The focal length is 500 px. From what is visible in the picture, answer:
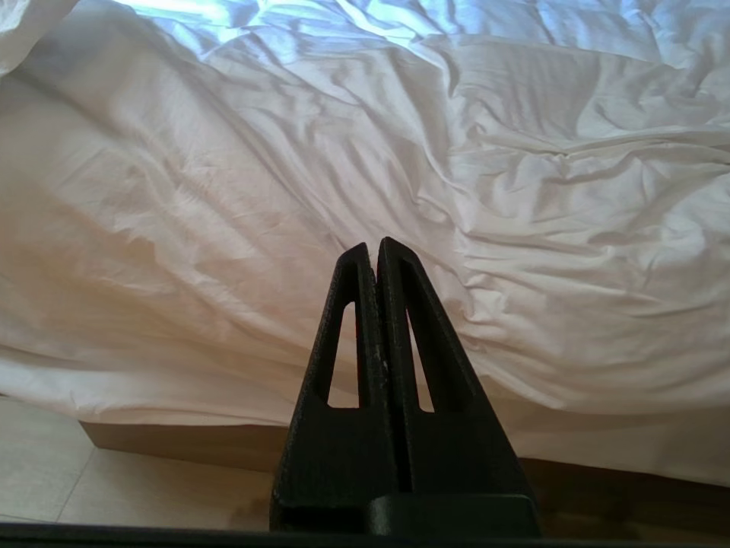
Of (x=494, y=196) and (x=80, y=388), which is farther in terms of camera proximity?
(x=80, y=388)

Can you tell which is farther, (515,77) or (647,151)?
(515,77)

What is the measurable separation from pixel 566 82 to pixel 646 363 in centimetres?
35.0

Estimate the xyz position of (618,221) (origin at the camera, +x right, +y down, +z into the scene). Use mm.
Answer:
(194, -40, 399)

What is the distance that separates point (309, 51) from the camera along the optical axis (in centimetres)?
61.9

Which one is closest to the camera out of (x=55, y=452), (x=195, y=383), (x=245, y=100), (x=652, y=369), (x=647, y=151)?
(x=652, y=369)

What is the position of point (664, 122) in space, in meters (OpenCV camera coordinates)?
(0.301, -0.152, 0.527)

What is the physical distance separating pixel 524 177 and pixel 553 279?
9.9cm

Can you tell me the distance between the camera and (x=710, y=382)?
1.288 feet

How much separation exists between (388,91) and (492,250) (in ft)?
0.723

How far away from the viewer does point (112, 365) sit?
567mm

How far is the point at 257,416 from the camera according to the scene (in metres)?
0.547

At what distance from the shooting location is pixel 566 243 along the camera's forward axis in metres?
0.386

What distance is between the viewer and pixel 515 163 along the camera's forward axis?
0.449m

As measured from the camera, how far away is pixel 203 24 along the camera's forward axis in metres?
0.688

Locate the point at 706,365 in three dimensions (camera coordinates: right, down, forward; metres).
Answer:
(0.253, 0.069, 0.388)

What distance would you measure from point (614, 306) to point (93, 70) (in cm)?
49.2

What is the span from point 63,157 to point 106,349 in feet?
0.789

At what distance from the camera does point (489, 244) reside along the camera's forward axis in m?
0.405

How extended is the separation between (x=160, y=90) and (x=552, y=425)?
485mm

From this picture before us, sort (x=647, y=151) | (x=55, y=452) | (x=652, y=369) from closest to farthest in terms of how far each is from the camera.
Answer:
(x=652, y=369) → (x=647, y=151) → (x=55, y=452)

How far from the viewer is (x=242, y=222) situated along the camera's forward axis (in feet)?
1.292

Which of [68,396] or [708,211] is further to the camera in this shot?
[68,396]
